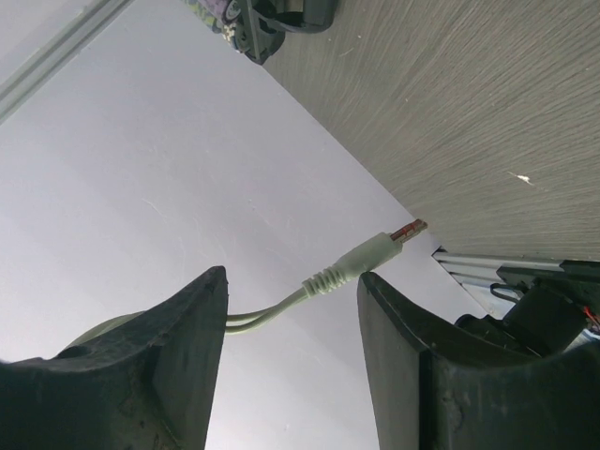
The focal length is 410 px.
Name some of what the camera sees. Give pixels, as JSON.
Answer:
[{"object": "plug", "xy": [367, 253]}]

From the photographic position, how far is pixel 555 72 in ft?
0.767

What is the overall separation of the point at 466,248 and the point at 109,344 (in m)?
0.571

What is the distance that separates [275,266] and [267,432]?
11.57 inches

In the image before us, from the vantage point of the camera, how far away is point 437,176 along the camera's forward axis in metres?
0.467

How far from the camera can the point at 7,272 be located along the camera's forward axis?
0.697 meters

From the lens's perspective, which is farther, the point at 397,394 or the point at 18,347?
the point at 18,347

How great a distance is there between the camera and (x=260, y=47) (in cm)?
43.3

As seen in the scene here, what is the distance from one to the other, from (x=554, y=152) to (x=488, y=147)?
0.063 m

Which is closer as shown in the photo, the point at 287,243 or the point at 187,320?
the point at 187,320

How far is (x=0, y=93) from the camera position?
694mm

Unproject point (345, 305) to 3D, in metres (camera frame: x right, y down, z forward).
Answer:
(0.082, 0.145, 0.732)

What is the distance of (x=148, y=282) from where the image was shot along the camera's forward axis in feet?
2.334

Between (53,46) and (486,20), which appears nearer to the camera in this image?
(486,20)

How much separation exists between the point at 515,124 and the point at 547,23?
0.091 meters

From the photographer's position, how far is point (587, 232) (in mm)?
326

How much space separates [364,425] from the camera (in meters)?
0.723

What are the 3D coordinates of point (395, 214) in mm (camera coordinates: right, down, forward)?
(175, -19, 746)
